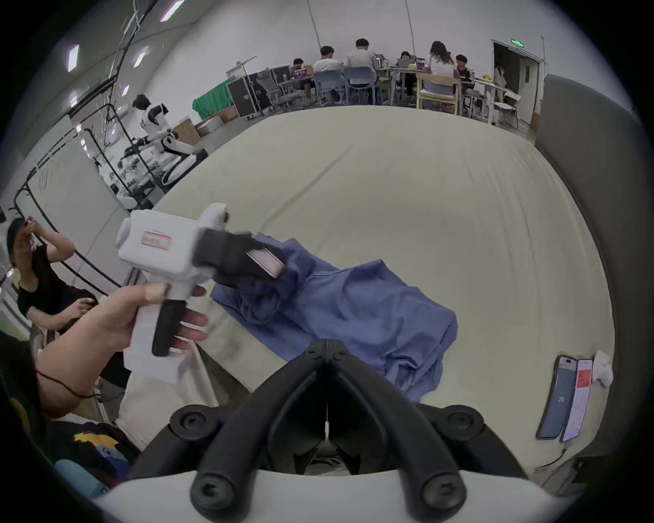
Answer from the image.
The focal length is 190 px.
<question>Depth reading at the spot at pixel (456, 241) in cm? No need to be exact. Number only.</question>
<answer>31</answer>
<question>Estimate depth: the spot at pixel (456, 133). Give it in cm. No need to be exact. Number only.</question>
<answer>59</answer>
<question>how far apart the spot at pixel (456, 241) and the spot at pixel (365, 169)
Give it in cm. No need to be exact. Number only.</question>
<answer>31</answer>
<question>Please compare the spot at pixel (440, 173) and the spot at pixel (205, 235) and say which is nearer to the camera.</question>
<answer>spot at pixel (205, 235)</answer>
